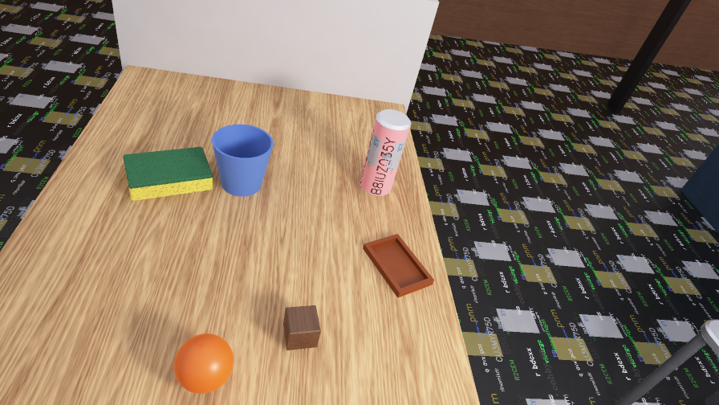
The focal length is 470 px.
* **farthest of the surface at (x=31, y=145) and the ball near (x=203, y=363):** surface at (x=31, y=145)
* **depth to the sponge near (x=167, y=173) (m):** 0.660
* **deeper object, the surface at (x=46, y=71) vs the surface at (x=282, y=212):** surface at (x=46, y=71)
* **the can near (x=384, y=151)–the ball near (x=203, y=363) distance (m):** 0.388
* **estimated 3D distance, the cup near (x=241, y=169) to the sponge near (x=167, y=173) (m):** 0.108
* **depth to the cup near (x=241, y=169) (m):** 0.652
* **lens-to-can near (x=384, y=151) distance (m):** 0.696
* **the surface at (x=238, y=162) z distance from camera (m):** 0.640
